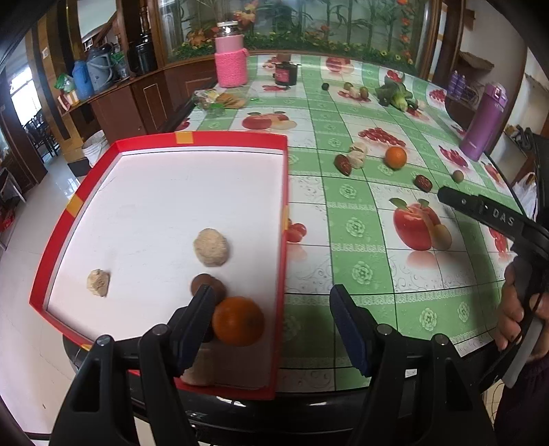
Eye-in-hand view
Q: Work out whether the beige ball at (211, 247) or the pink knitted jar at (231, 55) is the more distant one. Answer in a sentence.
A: Of the beige ball at (211, 247) and the pink knitted jar at (231, 55), the more remote from the camera is the pink knitted jar.
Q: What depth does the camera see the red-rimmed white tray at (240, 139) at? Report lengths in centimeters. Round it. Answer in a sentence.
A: The distance between the lens and the red-rimmed white tray at (240, 139) is 25 centimeters.
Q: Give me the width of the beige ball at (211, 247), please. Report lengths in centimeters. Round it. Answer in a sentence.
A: The beige ball at (211, 247) has a width of 3 centimeters.
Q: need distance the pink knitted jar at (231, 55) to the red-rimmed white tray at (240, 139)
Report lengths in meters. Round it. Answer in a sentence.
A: Measured in 3D, the distance from the pink knitted jar at (231, 55) to the red-rimmed white tray at (240, 139) is 0.32 meters.
